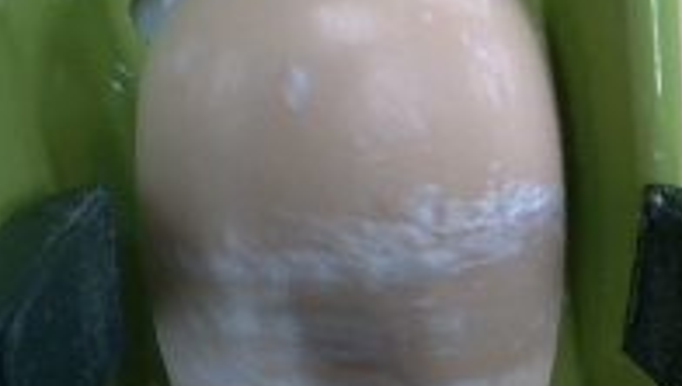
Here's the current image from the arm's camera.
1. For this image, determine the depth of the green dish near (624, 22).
0.099 m
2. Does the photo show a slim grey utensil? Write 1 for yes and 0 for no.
0
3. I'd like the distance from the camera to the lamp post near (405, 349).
I can't tell, because I don't see any lamp post.
